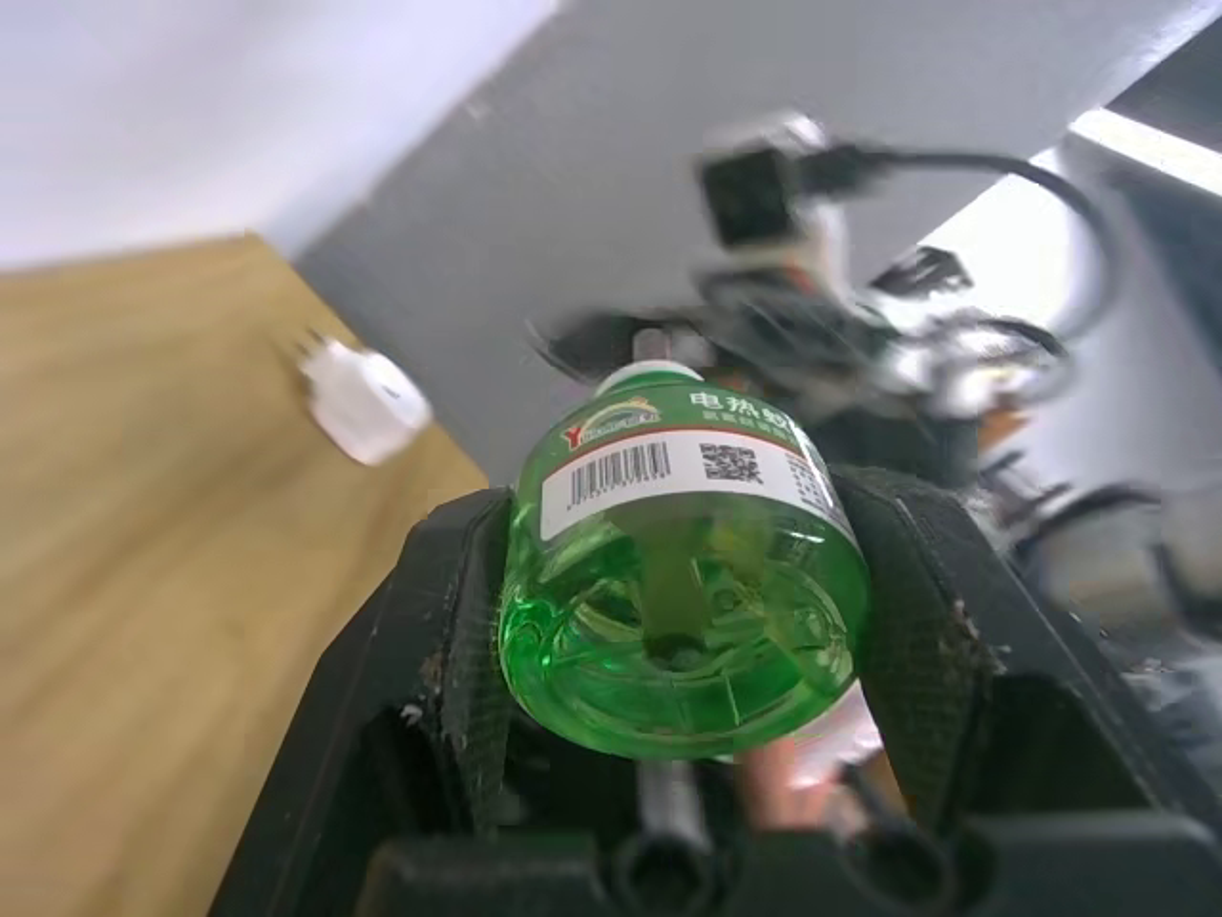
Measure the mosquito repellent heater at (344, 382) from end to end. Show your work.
True size ≈ 8.6 cm
Endpoints: (310, 348), (407, 445)
Size in pixels = √((407 − 310)² + (445 − 348)²) = 137 px
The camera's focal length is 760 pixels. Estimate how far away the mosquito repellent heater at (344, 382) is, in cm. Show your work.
Distance from the camera = focal length × true size / size in pixels = 760 × 8.6 / 137 = 47.7 cm
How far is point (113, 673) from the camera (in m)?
0.252
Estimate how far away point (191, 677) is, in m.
0.274
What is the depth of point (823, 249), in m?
0.284
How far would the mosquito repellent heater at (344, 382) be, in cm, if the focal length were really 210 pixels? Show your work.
Distance from the camera = focal length × true size / size in pixels = 210 × 8.6 / 137 = 13.2 cm
